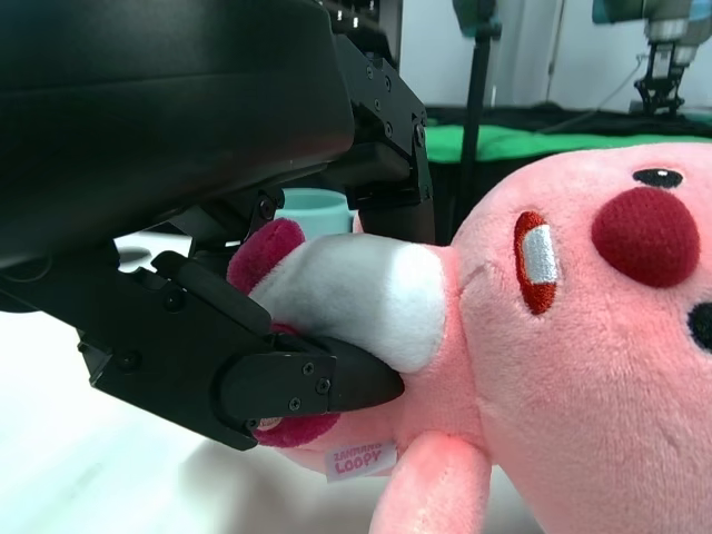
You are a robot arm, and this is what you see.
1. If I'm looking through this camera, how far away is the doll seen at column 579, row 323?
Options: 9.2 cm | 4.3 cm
9.2 cm
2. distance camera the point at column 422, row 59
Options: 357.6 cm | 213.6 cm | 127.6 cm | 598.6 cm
213.6 cm
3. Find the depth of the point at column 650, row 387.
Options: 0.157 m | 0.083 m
0.083 m
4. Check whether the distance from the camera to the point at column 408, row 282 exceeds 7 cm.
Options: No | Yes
Yes
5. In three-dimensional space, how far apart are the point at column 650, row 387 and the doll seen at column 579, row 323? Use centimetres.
1.7 cm.
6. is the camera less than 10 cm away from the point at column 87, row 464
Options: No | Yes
No
